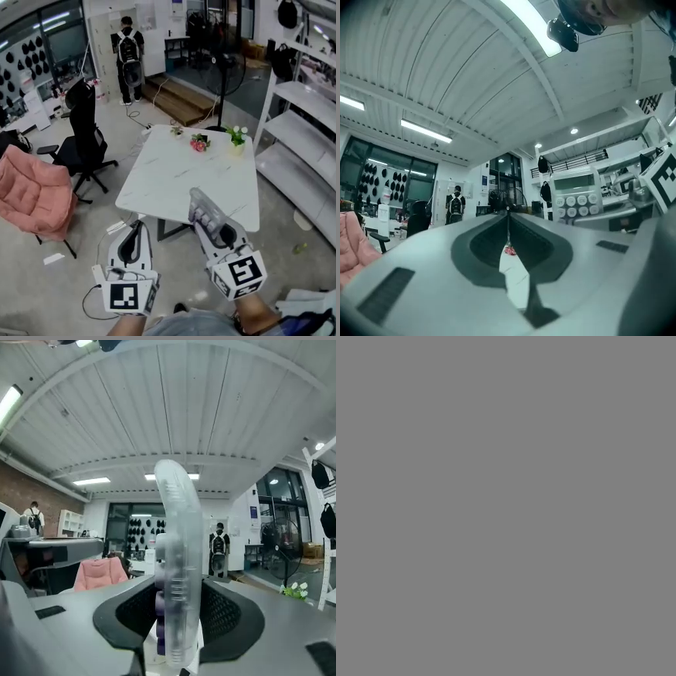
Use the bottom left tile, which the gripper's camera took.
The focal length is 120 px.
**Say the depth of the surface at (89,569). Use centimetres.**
120.7 centimetres.

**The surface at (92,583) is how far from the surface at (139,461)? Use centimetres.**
228.5 centimetres.

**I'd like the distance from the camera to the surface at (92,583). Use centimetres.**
112.2 centimetres.

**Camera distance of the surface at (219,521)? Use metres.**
3.324 metres.

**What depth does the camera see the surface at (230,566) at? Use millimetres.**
2849 millimetres.

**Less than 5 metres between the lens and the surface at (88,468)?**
Yep.

